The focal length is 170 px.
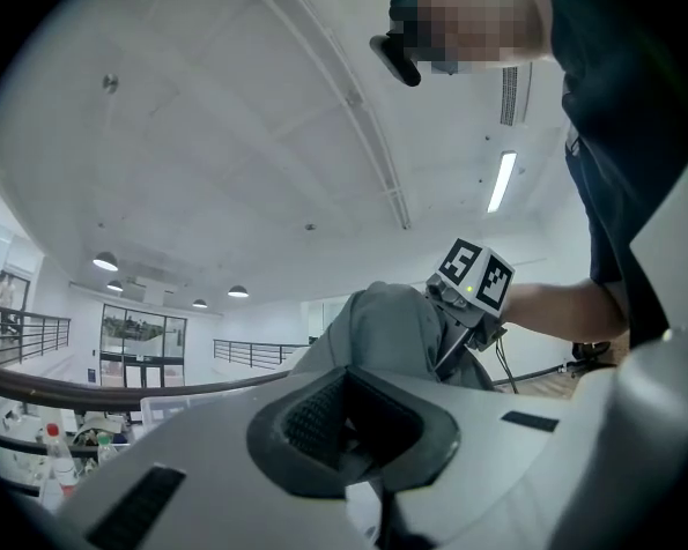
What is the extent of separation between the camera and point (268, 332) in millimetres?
5225

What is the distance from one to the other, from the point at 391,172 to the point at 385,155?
0.33 meters

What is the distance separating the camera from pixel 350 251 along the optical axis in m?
4.29

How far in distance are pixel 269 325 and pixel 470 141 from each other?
21.169ft

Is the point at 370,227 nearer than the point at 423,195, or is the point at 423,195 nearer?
the point at 423,195

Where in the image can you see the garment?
(391,332)

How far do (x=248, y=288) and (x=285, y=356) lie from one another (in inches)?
105.27

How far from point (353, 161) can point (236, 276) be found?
17.977 ft

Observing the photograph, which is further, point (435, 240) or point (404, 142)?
point (435, 240)

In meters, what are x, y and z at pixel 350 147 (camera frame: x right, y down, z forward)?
(0.102, -1.774, 2.104)

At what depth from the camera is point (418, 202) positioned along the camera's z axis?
10.382 feet

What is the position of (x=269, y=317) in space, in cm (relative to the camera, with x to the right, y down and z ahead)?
(-240.0, 137.5, 531.5)

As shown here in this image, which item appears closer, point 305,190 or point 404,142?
point 404,142

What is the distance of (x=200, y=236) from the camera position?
3522mm

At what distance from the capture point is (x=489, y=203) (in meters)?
2.15

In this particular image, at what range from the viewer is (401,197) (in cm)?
283.4

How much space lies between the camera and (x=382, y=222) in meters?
3.95

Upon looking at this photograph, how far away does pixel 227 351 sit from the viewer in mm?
5728
